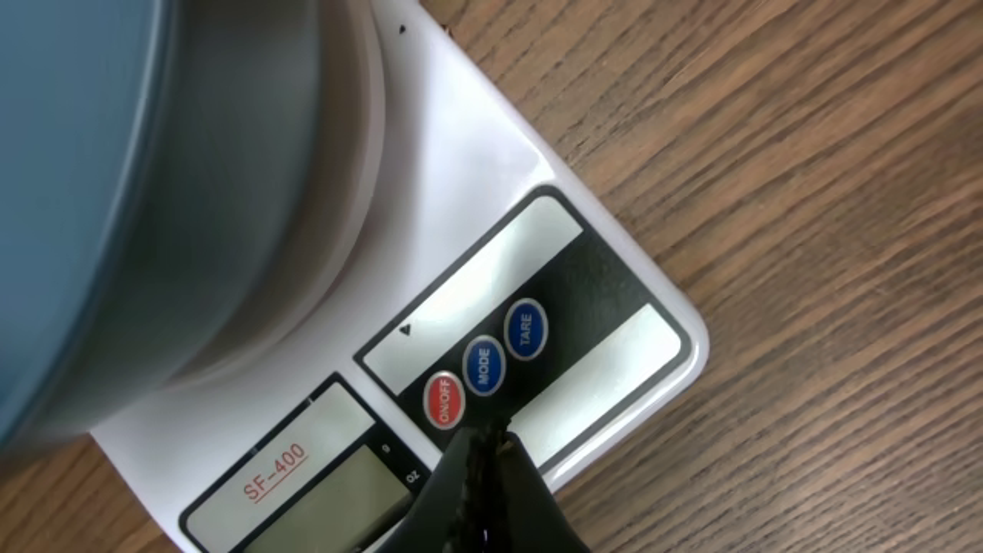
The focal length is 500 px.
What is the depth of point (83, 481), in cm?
17.3
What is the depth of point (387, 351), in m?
0.130
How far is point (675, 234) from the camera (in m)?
0.138
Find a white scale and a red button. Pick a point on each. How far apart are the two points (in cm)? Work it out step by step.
White scale: at (499, 309), depth: about 12.6 cm
Red button: at (446, 389), depth: about 13.0 cm
Gap in the image plane: about 2.5 cm
Depth gap = 13.0 - 12.6 = 0.4 cm
Total distance = sqrt(gap in the image plane^2 + depth gap^2) = sqrt(2.5^2 + 0.4^2) = 2.5 cm
